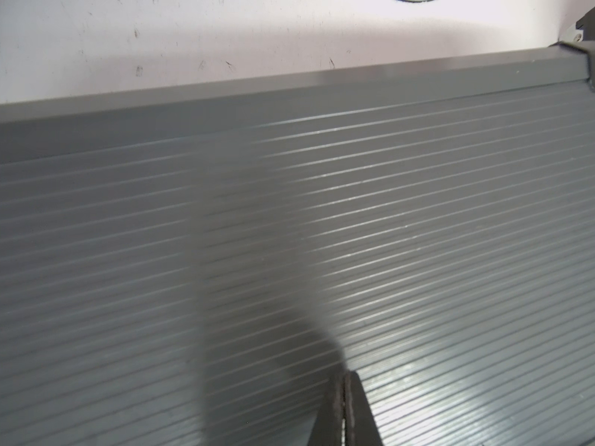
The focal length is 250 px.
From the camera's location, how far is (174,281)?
0.10m

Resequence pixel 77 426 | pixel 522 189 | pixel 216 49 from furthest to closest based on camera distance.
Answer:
pixel 216 49, pixel 522 189, pixel 77 426

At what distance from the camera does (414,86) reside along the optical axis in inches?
3.93

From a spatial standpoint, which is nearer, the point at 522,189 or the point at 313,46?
the point at 522,189

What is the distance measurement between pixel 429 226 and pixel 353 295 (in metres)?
0.04

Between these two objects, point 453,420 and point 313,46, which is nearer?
point 453,420

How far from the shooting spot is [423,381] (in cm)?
9.7

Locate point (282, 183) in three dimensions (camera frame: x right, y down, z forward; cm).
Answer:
(-0.6, -1.5, 10.5)

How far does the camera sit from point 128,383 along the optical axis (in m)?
0.09

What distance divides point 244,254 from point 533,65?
0.496 ft

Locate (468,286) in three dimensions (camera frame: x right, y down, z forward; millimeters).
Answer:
(74, 26, 101)

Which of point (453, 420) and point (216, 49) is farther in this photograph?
point (216, 49)

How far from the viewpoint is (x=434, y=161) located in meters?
0.10

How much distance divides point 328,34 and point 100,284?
217 millimetres

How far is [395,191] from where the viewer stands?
0.10 m

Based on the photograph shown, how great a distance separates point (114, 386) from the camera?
0.278ft

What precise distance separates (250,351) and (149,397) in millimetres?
34

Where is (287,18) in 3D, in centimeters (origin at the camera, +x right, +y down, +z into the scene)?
(-0.6, -14.9, 19.9)

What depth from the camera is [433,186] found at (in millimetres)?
101

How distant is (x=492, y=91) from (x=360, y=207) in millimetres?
78

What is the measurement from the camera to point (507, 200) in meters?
0.10

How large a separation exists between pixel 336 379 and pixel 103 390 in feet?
0.25

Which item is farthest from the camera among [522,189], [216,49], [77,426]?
[216,49]
